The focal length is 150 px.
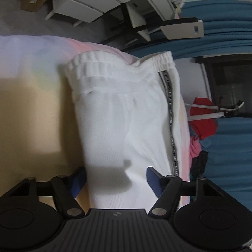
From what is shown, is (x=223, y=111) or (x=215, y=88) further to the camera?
(x=215, y=88)

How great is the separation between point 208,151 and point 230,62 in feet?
4.091

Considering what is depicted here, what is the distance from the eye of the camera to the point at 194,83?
5.417 ft

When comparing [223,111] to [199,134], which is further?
[199,134]

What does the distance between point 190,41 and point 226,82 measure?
0.691 metres

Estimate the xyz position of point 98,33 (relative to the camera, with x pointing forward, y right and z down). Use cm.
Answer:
(126.5, -26.8, -96.1)

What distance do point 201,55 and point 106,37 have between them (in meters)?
1.134

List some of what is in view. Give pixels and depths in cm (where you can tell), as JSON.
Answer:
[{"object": "blue curtain", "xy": [235, 155], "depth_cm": 145.6}, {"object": "pastel bed sheet", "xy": [9, 96]}]

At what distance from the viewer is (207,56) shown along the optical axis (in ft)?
5.099

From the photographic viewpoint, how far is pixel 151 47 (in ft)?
5.457

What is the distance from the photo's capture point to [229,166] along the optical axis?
1.519 meters

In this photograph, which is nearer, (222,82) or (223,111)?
(223,111)

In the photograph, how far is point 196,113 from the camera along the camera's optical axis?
4.593ft

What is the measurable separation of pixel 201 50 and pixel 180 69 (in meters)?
0.395

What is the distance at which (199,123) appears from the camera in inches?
54.67

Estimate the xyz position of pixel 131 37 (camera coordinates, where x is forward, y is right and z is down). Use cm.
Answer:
(166.4, 8.7, -116.6)

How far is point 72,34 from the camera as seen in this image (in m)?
0.983

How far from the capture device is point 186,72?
1.666 m
